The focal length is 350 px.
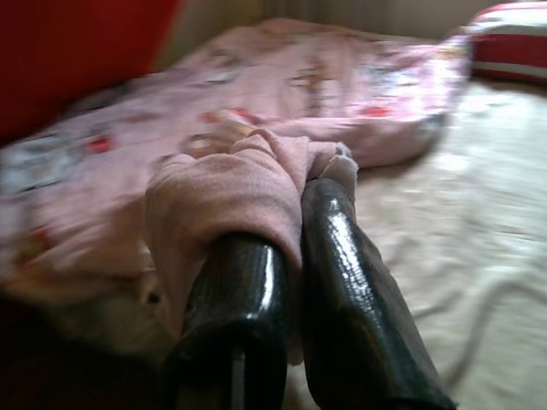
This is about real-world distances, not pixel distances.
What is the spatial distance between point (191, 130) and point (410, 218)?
52.9 centimetres

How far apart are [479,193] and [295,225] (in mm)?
669

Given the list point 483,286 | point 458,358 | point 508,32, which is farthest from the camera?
point 508,32

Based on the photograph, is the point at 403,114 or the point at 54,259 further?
the point at 403,114

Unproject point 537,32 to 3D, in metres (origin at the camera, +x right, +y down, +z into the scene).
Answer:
(0.692, -0.438, 0.886)

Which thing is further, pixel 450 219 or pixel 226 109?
pixel 226 109

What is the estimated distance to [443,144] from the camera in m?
0.765

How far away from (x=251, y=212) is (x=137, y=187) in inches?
24.62

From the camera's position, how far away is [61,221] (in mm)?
563

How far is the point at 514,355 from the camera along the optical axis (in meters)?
0.388

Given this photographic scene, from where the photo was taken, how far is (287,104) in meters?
0.910

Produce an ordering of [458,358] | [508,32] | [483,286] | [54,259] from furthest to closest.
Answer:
[508,32], [54,259], [483,286], [458,358]

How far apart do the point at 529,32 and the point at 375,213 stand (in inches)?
29.53

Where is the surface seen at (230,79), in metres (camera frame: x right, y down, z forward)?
(-0.117, -0.356, 1.001)

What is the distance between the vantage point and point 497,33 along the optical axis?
952 mm

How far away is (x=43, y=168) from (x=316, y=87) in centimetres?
70.2

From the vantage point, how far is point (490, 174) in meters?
0.665

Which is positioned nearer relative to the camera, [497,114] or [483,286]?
[483,286]

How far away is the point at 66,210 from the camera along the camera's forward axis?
1.921 ft

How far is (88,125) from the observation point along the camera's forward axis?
81.8cm

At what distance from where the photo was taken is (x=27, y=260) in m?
0.556

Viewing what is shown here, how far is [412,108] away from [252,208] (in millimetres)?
896

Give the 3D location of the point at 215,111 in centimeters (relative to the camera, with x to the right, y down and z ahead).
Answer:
(-14.0, -23.0, 88.1)
